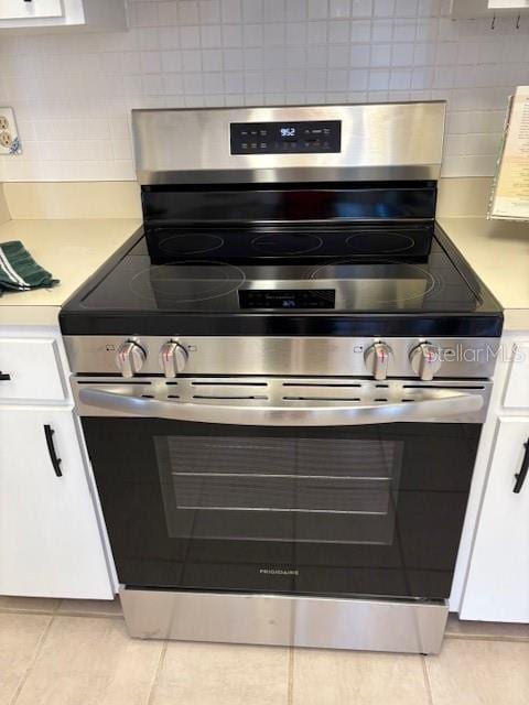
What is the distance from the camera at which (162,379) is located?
1064 mm

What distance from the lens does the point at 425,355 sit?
98 cm

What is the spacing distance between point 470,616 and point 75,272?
1.23m

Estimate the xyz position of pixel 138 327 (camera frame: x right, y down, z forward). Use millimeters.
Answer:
(-232, -46, 1019)

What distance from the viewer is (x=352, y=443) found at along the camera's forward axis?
3.57ft

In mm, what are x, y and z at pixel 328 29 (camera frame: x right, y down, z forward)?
(160, -805, 1378)

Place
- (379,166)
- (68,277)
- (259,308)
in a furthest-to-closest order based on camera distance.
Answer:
1. (379,166)
2. (68,277)
3. (259,308)

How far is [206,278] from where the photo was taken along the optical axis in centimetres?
118

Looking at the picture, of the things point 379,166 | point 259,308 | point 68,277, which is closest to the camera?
point 259,308

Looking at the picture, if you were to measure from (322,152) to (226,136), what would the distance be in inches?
9.7

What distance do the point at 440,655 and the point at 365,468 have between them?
621 mm

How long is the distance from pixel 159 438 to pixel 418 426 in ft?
1.68

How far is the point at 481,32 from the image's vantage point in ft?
4.46

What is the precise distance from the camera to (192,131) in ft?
4.62

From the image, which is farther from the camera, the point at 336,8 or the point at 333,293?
the point at 336,8

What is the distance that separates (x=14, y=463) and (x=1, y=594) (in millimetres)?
483

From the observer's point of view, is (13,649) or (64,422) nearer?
(64,422)

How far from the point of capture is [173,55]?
1.44 metres

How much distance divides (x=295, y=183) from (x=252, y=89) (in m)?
0.28

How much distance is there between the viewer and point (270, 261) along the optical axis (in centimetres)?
126

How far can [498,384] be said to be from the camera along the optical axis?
1.07 m

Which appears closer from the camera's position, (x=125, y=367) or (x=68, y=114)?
(x=125, y=367)

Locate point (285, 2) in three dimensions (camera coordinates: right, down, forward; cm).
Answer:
(5, -86, 136)
